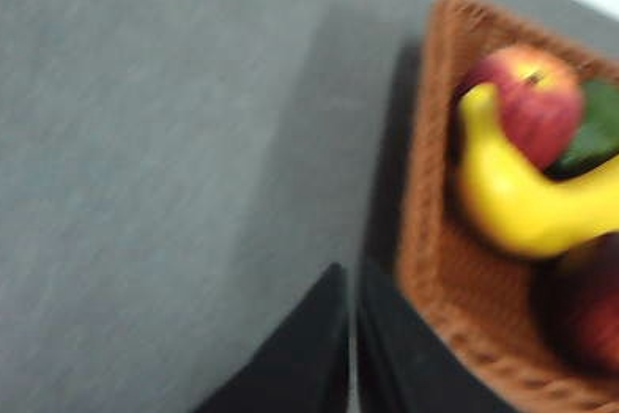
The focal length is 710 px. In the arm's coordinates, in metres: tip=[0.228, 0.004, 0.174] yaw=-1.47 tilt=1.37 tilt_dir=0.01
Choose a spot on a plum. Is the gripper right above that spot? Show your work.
Plum: pixel (618, 301)
Going straight down, the gripper lands: below the picture
Offset right in the picture ≈ 0.160 m
Offset up in the picture ≈ 0.127 m
Picture right, in the arm's axes = (cos(yaw), sin(yaw)) = (cos(-1.47), sin(-1.47)) = (0.101, -0.995)
Picture up, in the arm's axes = (-sin(yaw), cos(yaw)) = (0.995, 0.101)
Move = offset right × picture right + offset up × picture up = 0.160 × (0.101, -0.995) + 0.127 × (0.995, 0.101) = (0.143, -0.146) m
New position = tip + move = (0.228, 0.004) + (0.143, -0.146) = (0.371, -0.142) m
Length of the move = √(0.143² + (-0.146)²) = 0.204 m
Lined up (within 0.02 m)? 0.204 ≥ 0.02, so no
